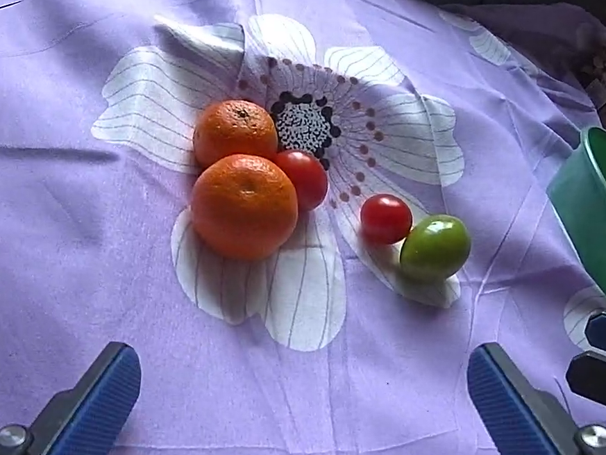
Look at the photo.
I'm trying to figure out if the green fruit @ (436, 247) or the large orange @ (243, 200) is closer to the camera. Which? The large orange.
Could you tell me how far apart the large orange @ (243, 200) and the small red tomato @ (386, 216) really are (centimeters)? About 8.4cm.
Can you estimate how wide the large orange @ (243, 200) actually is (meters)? About 0.044m.
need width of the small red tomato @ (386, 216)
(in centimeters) About 2.8cm.
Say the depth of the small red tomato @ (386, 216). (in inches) About 8.6in.
